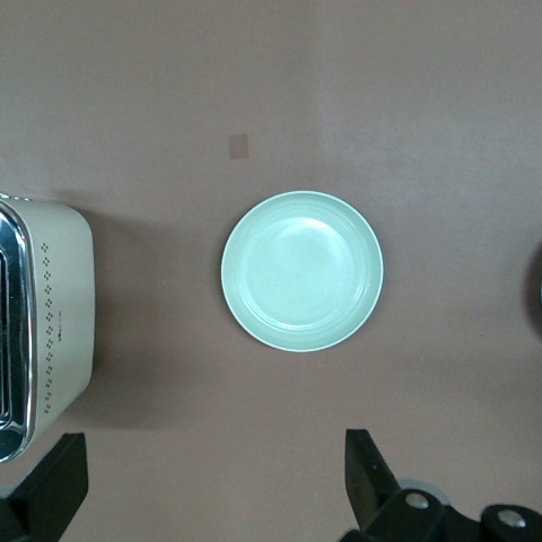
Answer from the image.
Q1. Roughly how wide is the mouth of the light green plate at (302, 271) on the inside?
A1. 18.5 cm

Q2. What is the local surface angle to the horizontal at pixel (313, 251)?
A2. 1 deg

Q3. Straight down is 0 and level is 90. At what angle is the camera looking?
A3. 7 deg

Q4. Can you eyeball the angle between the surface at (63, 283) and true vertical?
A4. 1 deg

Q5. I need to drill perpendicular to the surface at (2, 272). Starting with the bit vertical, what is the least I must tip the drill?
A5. 6 deg

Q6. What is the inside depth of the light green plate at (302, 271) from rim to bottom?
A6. 1.4 cm

